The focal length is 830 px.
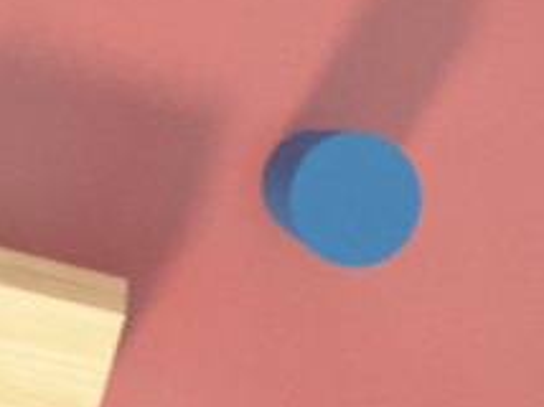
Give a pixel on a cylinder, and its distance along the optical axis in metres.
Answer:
[344, 194], 0.187 metres

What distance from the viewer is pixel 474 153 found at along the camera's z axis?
238 millimetres

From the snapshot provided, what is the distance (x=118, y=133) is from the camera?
0.726 feet

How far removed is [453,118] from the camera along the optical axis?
0.773 ft

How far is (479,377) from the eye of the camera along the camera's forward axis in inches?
9.62
